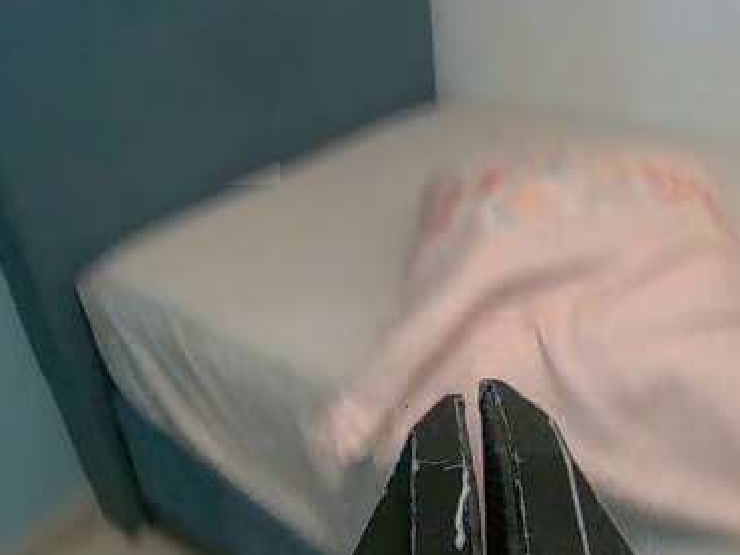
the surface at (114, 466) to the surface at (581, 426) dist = 769 mm
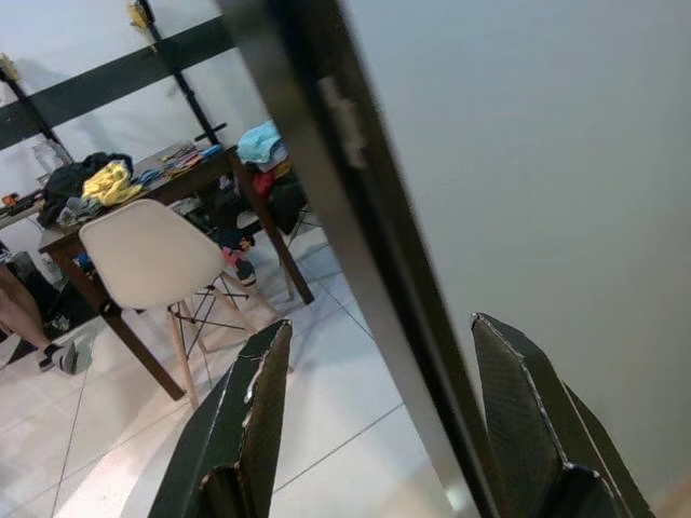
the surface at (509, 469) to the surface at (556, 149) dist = 319 mm
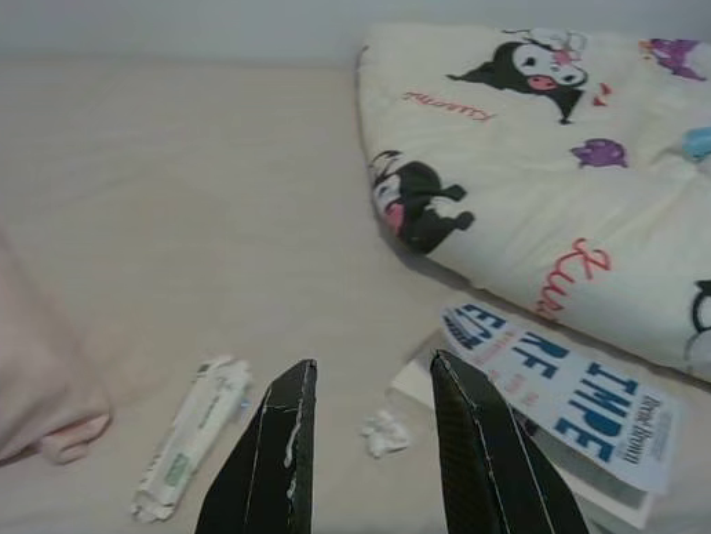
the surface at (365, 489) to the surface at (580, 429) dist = 161 mm
